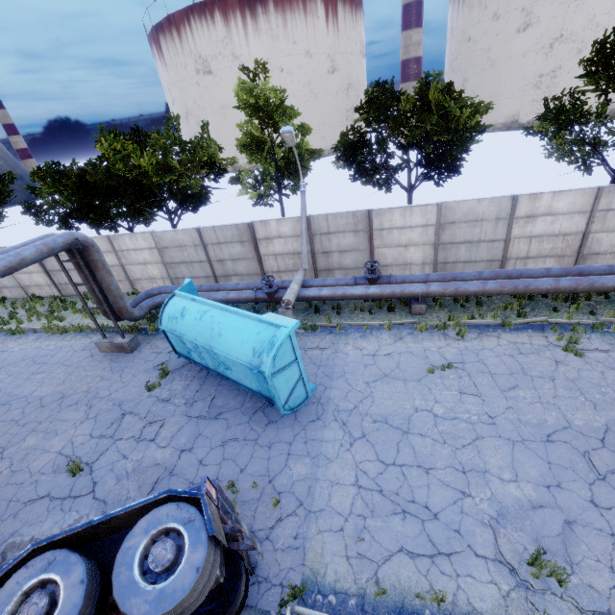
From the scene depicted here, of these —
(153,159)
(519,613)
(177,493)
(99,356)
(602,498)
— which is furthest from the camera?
(153,159)

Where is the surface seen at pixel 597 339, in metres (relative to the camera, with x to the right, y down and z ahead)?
(9.55, 1.06, 10.13)

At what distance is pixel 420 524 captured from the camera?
6387 millimetres

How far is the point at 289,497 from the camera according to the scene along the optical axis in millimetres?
7250

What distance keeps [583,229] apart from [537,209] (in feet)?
6.95

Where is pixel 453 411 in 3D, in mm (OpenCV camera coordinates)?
(4065, 2911, 8586)

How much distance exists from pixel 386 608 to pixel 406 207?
42.6ft

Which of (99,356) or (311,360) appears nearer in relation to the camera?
(311,360)

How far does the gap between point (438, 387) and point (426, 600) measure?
17.0 ft

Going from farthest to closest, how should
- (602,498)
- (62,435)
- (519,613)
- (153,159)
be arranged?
1. (153,159)
2. (62,435)
3. (602,498)
4. (519,613)

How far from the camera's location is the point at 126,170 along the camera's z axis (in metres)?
16.4

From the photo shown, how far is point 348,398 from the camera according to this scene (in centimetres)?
955

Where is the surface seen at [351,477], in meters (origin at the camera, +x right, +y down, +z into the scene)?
(1.06, 4.11, 7.45)

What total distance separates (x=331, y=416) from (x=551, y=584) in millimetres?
5374

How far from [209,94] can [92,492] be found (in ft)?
266

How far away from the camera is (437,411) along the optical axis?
8.66m

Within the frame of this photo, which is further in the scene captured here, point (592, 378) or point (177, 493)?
point (592, 378)

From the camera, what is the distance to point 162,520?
4.48m

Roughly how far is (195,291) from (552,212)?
48.8 ft

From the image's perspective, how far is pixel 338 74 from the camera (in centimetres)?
7019

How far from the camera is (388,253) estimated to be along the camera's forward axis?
1476cm

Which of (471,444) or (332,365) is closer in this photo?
(471,444)

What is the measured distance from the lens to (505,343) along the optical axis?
34.8ft
